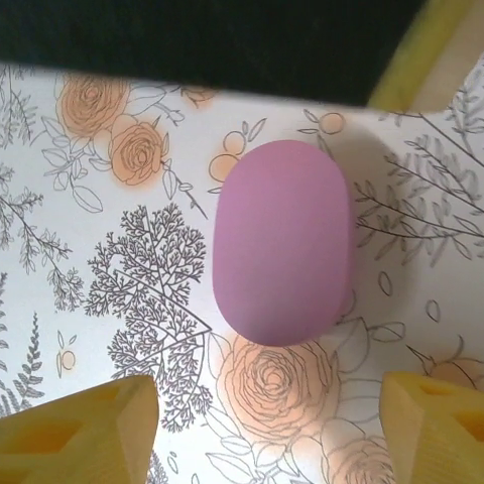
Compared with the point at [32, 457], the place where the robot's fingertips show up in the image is higher.
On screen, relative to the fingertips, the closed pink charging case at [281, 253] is higher.
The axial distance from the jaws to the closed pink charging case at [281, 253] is 1.1 inches.
